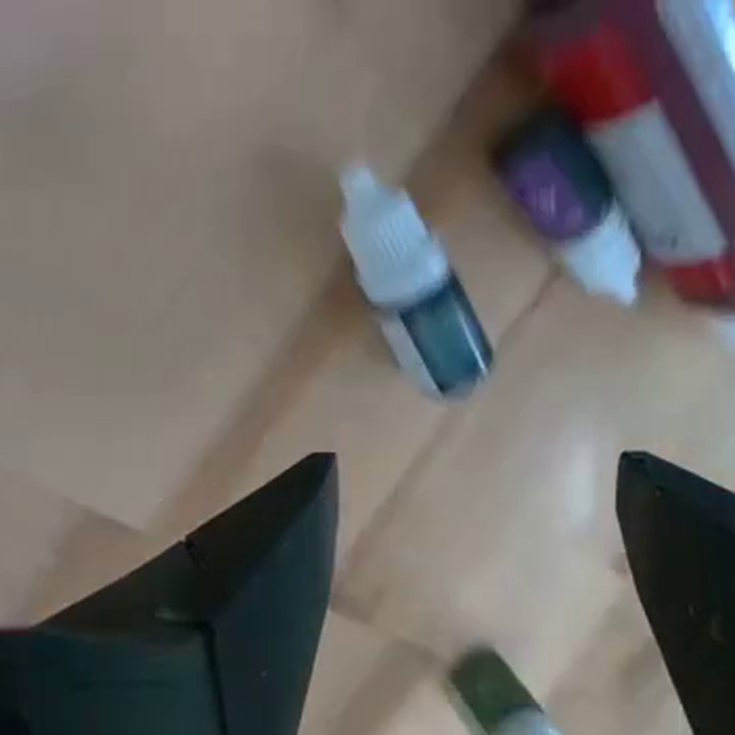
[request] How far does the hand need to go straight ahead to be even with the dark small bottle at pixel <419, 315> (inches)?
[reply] 1.3 in forward.
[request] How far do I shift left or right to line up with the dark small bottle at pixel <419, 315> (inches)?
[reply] 0.5 in left to line up with the dark small bottle at pixel <419, 315>.
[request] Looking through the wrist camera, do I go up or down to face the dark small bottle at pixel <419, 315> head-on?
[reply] Go up.
